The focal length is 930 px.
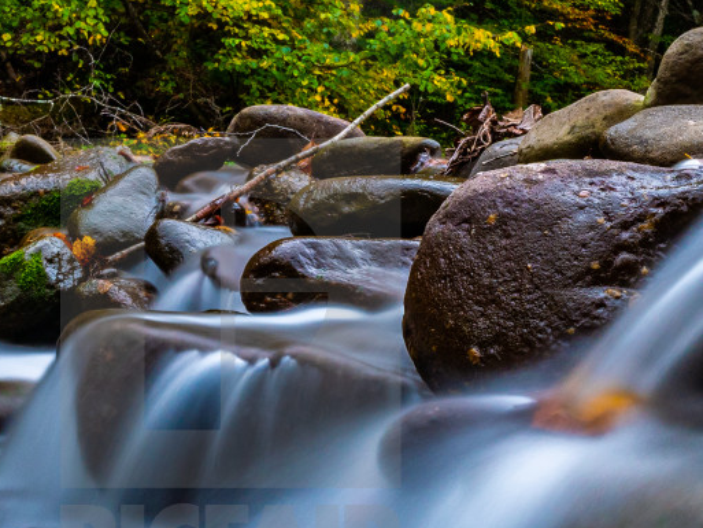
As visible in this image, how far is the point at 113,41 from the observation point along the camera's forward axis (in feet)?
38.9

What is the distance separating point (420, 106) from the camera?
46.5 ft

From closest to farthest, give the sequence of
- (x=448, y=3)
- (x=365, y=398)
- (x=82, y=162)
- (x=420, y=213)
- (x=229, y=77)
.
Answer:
(x=365, y=398), (x=420, y=213), (x=82, y=162), (x=229, y=77), (x=448, y=3)

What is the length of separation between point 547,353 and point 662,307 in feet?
1.38

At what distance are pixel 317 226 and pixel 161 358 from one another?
1962 mm

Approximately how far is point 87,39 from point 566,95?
9.67 meters

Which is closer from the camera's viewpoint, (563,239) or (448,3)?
(563,239)

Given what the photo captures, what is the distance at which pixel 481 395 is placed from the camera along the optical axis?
3240mm

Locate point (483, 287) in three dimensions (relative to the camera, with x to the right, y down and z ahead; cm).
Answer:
(44, 8, 330)

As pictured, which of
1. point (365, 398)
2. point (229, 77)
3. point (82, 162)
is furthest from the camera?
point (229, 77)

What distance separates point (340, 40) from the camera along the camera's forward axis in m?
11.0

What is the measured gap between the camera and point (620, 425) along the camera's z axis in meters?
2.91

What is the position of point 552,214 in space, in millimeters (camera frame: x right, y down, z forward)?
(693, -171, 3378)

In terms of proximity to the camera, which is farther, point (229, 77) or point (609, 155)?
point (229, 77)

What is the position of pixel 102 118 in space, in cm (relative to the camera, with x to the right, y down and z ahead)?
(-309, -180, 1124)

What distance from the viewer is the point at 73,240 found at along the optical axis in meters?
5.09

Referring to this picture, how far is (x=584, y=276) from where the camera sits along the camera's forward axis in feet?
11.1

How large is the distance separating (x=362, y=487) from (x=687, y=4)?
18.7m

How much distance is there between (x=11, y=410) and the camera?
12.9 ft

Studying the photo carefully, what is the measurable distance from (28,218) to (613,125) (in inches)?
142

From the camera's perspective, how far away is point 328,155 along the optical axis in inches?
260

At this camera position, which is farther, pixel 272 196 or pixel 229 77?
pixel 229 77

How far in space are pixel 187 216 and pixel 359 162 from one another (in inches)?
50.0
